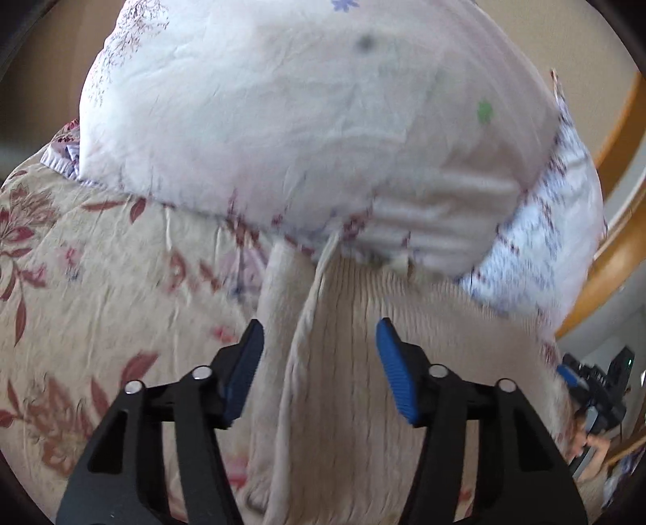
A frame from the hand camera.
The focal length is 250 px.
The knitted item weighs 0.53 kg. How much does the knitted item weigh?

It weighs 0.53 kg.

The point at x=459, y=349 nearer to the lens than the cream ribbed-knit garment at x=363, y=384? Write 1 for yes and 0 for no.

0

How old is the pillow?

Can't tell from the photo.

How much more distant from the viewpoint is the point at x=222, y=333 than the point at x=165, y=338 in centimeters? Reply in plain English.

Approximately 2.1 centimetres.

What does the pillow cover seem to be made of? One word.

Fabric

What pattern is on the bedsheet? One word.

Floral

